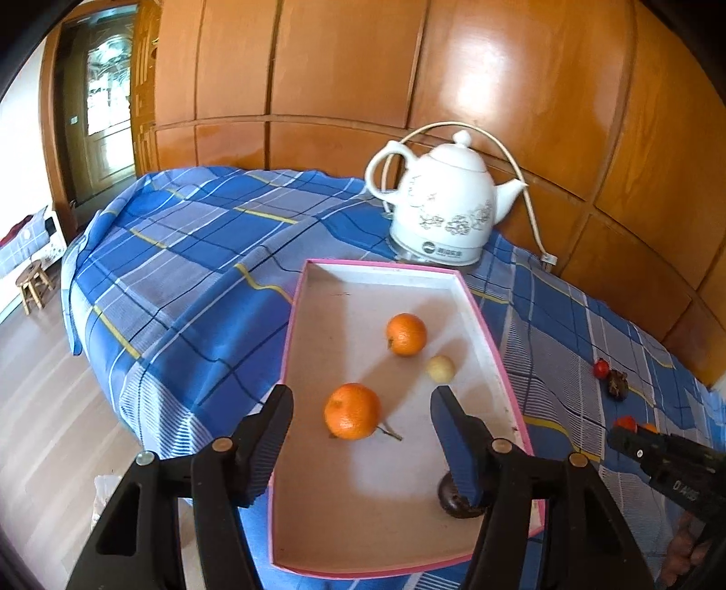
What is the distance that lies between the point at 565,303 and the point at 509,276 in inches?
4.61

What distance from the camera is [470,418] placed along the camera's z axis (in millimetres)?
88

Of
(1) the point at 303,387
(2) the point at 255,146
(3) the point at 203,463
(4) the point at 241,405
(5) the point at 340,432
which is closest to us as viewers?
(3) the point at 203,463

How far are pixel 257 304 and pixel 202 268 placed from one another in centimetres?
13.3

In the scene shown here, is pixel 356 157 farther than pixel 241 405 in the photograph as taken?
Yes

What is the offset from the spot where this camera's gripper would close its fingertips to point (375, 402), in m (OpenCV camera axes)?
(0.011, 0.025, 0.057)

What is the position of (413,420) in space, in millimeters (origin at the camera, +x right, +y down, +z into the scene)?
(43, 85, 214)

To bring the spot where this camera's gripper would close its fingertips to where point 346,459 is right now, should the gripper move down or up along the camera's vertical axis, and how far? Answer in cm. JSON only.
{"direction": "down", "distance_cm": 7.0}

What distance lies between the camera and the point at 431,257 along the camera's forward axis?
0.38 meters

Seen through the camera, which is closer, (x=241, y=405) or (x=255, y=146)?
(x=241, y=405)

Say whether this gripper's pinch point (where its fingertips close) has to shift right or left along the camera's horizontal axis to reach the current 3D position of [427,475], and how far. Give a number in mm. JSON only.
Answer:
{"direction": "right", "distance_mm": 50}

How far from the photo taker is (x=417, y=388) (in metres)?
0.24

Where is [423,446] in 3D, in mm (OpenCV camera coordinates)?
(49, 102, 198)

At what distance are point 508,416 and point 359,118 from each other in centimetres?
59.6

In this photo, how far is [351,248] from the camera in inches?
15.63

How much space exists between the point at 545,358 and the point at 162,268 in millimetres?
523

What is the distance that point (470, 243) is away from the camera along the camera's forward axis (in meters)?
0.35

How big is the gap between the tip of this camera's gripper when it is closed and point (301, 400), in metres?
0.10

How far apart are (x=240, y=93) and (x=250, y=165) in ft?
0.77

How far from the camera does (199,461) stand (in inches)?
2.54

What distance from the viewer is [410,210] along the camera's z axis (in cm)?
35.3

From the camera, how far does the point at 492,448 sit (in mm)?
71

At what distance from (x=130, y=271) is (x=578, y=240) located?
30.96 inches

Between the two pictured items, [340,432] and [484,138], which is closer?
[340,432]

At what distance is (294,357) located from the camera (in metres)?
0.23

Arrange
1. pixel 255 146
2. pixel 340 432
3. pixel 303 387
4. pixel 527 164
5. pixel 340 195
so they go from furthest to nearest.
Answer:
pixel 255 146 → pixel 340 195 → pixel 527 164 → pixel 303 387 → pixel 340 432

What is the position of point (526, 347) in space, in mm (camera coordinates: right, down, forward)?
(187, 35, 274)
